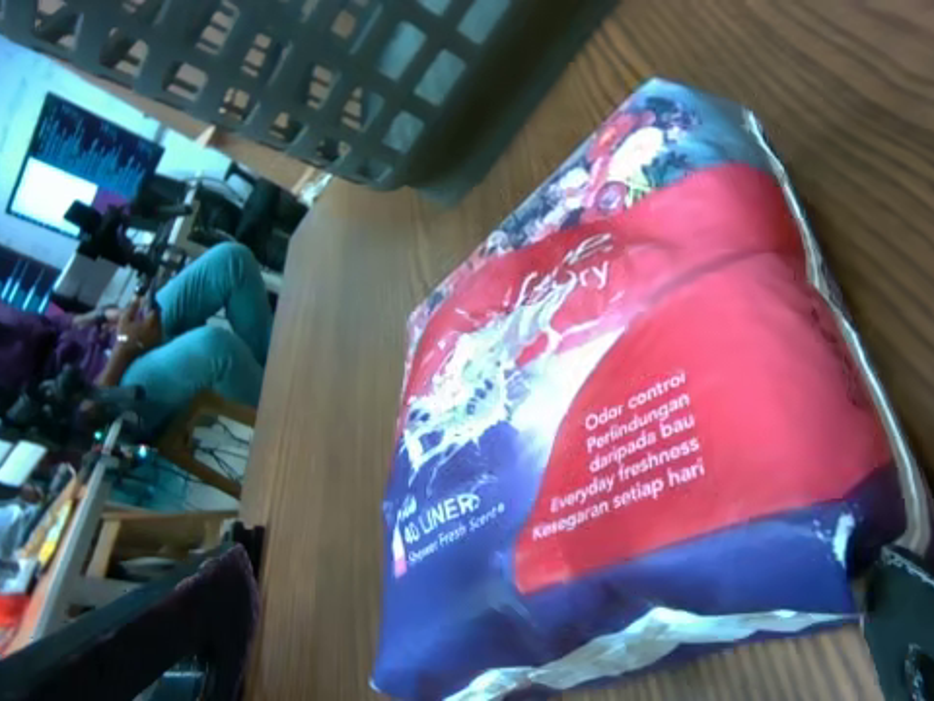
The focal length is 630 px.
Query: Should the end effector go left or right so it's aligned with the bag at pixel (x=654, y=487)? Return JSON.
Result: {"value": "right"}
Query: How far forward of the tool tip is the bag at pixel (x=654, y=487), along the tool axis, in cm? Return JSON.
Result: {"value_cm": 1.1}
